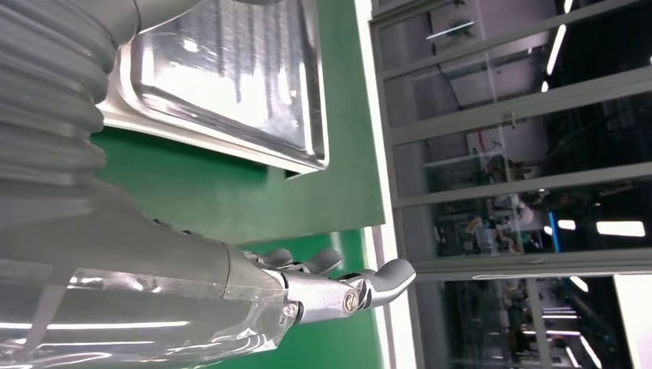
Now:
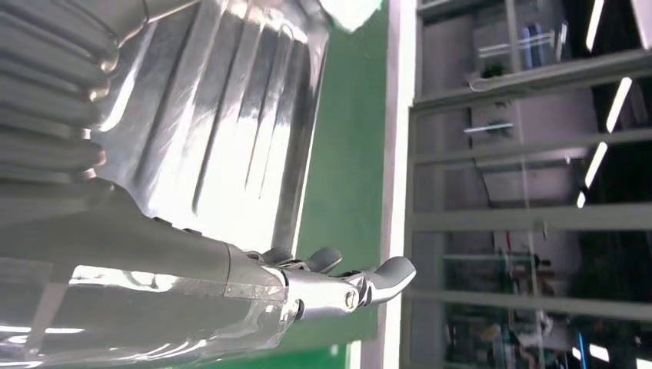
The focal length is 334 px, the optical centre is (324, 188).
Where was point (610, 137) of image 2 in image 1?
[569, 17]
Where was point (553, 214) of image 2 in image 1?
[519, 104]
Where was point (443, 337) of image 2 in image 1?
[433, 237]
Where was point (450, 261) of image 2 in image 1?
[430, 169]
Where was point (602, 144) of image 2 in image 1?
[562, 26]
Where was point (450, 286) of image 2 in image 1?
[433, 190]
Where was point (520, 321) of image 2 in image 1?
[499, 209]
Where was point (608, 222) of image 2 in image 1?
[568, 103]
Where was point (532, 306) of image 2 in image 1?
[507, 192]
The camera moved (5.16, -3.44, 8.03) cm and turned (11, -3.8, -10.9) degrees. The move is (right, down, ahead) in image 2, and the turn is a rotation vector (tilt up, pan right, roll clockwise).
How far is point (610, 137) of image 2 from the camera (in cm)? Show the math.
In image 1: (569, 17)
Lens distortion: small
With the camera's turn undone = (569, 17) rotated by (-11, 3.8, 10.9) degrees = (610, 134)
Disparity in y = 134 − 137 = -3 px, too small to triangulate
Depth ≈ 240.6 cm
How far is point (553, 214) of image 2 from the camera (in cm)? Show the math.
In image 1: (519, 104)
Lens distortion: small
With the camera's turn undone = (519, 104) rotated by (-11, 3.8, 10.9) degrees = (552, 208)
Disparity in y = 208 − 214 = -6 px, too small to triangulate
Depth ≈ 242.9 cm
